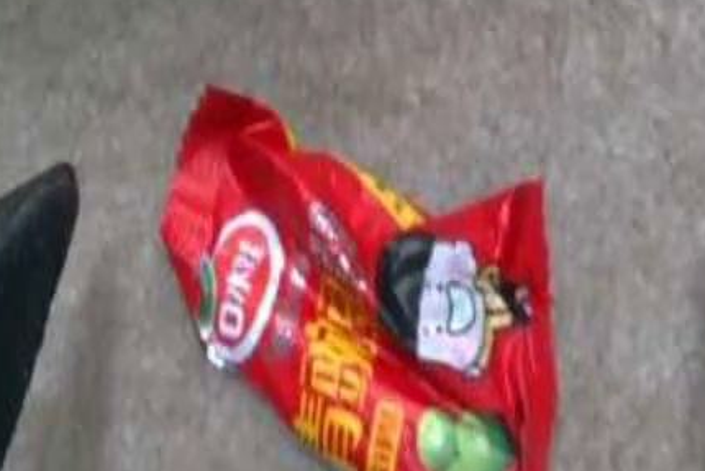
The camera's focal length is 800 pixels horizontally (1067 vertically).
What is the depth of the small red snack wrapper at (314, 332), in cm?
13.3
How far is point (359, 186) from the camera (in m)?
0.138
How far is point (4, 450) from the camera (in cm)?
9.7
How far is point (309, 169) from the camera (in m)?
0.136
